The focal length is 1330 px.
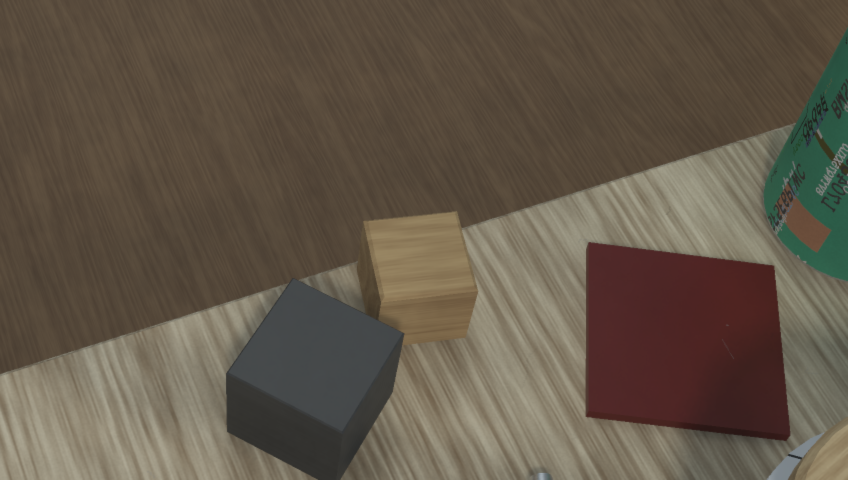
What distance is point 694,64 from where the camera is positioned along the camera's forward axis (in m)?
1.768

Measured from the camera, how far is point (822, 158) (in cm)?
46.7

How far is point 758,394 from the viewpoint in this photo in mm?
465

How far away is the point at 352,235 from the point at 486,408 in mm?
1099

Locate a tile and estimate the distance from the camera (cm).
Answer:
[684, 342], 47.4 cm

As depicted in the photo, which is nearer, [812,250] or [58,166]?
[812,250]

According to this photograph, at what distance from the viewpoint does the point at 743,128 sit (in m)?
1.713

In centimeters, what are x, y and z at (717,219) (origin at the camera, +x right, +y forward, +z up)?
(11.4, 51.4, 0.8)

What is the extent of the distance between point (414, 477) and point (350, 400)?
48 mm

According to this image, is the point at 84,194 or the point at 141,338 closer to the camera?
the point at 141,338

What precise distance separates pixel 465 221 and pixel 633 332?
1105 millimetres

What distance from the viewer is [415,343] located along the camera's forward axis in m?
0.465

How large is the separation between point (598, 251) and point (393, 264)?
89 millimetres

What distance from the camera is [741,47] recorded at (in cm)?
179.6

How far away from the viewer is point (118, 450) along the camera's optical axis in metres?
0.431

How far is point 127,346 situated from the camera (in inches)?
17.83

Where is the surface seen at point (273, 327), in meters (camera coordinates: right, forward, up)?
(-0.047, 0.416, -0.027)

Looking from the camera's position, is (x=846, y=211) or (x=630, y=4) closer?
(x=846, y=211)
